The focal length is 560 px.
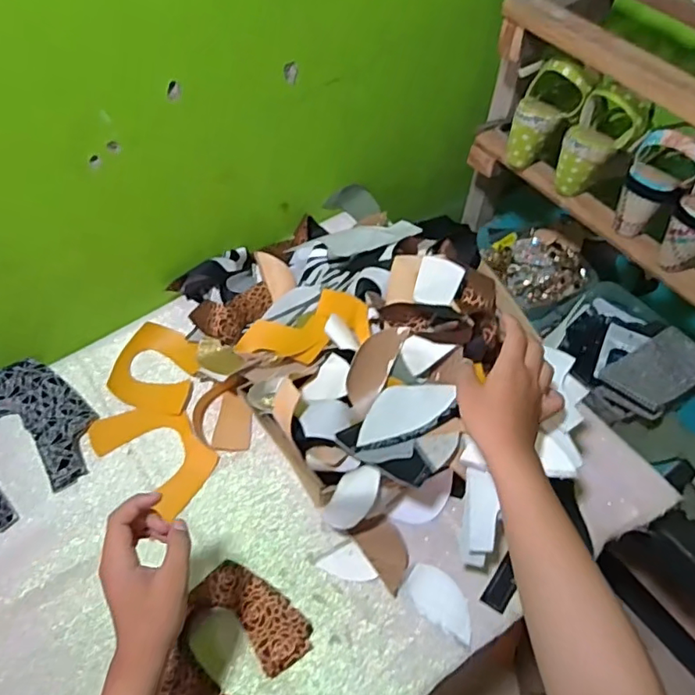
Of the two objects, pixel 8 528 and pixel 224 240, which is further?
pixel 224 240

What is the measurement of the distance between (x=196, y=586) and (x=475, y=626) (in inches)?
12.15

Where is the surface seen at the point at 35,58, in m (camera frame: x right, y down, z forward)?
(-0.291, -0.269, 0.516)

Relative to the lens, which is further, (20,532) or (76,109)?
(20,532)

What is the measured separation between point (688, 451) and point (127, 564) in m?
0.805

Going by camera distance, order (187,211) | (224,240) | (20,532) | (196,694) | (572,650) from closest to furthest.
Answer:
(572,650), (196,694), (20,532), (187,211), (224,240)

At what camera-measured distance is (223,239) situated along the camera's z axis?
82.2cm

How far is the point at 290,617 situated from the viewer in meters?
0.601

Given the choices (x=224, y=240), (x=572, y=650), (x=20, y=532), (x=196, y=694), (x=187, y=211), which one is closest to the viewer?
(x=572, y=650)

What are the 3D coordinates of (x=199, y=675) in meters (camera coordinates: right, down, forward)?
(-0.154, 0.340, 0.573)

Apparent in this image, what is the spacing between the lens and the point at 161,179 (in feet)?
2.276

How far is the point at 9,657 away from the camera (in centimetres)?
58.8

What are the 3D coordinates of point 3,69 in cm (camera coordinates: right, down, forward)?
(-31.4, -25.4, 50.6)

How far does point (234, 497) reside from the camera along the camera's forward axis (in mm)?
684

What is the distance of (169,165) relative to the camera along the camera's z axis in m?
0.689

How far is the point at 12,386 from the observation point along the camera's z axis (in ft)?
2.376

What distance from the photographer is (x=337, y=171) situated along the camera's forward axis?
2.852ft

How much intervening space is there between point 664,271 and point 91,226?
2.393 ft

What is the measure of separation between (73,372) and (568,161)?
0.739 metres

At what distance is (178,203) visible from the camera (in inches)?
28.82

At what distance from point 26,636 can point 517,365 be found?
59.3cm

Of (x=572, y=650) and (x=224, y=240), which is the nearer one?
(x=572, y=650)

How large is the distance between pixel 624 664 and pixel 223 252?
2.255 ft
